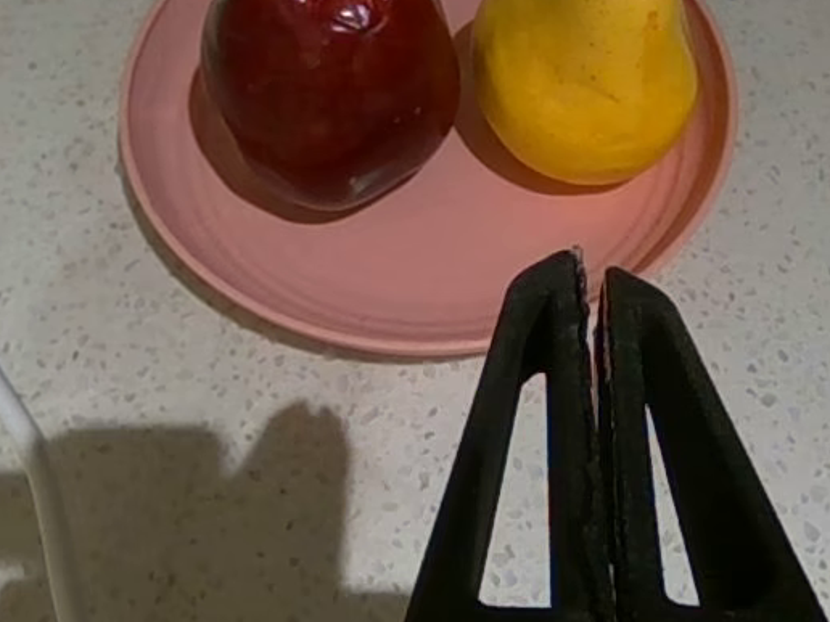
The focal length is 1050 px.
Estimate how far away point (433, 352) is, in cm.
30.5
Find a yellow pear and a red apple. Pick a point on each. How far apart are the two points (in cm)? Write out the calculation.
Yellow pear: pixel (584, 63), depth ≈ 29.5 cm
Red apple: pixel (327, 42), depth ≈ 27.3 cm
Gap across the image ≈ 6.9 cm
Depth gap = 29.5 - 27.3 = 2.2 cm
Distance = sqrt(gap across the image^2 + depth gap^2) = sqrt(6.9^2 + 2.2^2) = 7.2 cm
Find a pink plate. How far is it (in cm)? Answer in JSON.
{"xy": [378, 280], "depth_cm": 32.5}
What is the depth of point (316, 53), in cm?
27.4
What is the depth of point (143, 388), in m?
0.309
